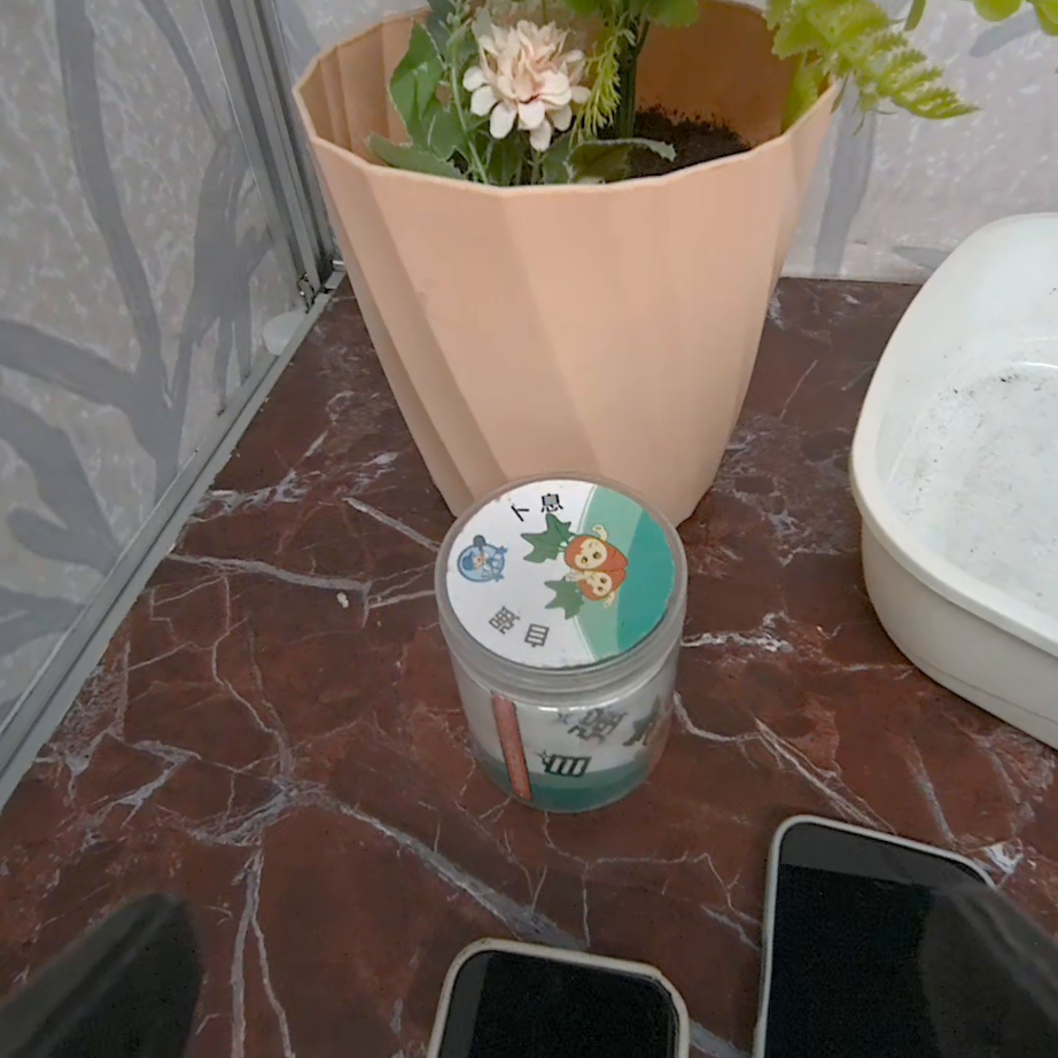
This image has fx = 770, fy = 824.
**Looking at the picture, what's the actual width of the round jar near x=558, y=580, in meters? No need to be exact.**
To fit around the round jar near x=558, y=580, the fingers should spread 0.07 meters.

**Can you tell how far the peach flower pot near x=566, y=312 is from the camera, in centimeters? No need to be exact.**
The peach flower pot near x=566, y=312 sits 25 centimeters from the camera.

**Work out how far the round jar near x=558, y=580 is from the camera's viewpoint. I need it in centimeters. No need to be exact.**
In this image, the depth of the round jar near x=558, y=580 is roughly 25 centimeters.

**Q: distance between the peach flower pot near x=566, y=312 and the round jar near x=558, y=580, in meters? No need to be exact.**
As the crow flies, the peach flower pot near x=566, y=312 to the round jar near x=558, y=580 is 0.08 meters.

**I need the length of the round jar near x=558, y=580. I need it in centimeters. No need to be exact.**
The overall length of the round jar near x=558, y=580 works out to 11 centimeters.

